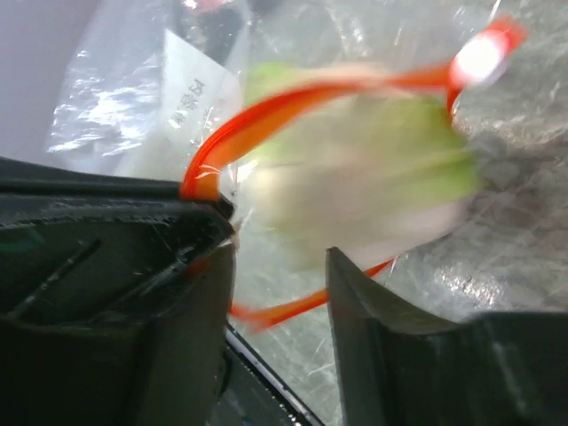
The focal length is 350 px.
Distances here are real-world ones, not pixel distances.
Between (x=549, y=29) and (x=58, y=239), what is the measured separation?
0.279m

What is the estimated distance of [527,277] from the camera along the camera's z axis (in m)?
0.222

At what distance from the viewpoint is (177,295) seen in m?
0.091

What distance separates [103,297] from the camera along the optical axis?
0.346ft

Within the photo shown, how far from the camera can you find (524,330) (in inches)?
1.29

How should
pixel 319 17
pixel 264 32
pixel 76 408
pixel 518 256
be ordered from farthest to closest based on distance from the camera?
pixel 264 32
pixel 319 17
pixel 518 256
pixel 76 408

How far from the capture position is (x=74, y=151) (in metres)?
0.548

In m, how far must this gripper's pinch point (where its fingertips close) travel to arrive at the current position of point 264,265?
0.255

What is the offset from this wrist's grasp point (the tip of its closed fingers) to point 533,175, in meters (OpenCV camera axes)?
(0.160, -0.041, 0.070)

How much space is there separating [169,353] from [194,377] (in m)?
0.022

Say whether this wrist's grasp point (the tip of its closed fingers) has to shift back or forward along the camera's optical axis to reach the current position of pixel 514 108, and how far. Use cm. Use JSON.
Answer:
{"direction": "forward", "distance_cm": 7.7}

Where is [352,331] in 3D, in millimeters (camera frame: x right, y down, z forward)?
(14, 27, 78)

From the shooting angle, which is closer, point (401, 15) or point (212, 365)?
point (212, 365)

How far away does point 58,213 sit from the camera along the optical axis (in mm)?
87

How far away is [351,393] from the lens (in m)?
0.083

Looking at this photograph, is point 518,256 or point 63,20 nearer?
point 518,256

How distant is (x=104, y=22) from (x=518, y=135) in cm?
58.8

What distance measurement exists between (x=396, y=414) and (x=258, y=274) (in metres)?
0.356

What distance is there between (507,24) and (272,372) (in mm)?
384

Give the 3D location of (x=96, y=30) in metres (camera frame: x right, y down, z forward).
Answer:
(-0.301, -0.279, 0.533)

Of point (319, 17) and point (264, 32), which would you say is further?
point (264, 32)

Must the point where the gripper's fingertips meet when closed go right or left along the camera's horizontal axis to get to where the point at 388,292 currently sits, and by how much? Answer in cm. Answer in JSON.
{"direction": "right", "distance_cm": 3.2}

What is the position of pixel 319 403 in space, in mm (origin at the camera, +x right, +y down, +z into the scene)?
(29, 191, 344)

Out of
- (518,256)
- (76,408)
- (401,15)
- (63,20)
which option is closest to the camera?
(76,408)

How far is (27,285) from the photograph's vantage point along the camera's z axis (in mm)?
97

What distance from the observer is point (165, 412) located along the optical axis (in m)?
0.074

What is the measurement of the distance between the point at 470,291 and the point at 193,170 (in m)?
0.227
